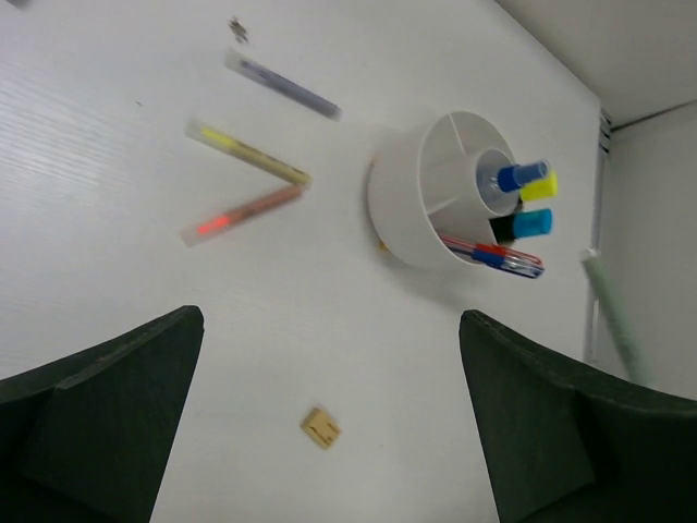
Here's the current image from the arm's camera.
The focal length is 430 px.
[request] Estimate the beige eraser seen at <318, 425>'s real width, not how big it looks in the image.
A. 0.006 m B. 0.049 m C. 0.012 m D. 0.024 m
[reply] D.
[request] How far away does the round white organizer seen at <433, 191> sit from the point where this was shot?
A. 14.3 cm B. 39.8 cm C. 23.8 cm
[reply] B.
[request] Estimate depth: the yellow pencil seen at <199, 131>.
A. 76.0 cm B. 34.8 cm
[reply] B.
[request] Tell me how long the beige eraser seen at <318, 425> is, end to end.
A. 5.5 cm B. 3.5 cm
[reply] B.
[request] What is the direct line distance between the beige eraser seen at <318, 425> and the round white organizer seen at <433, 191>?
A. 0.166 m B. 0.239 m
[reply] B.
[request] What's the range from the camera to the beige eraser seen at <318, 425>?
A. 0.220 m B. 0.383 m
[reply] B.
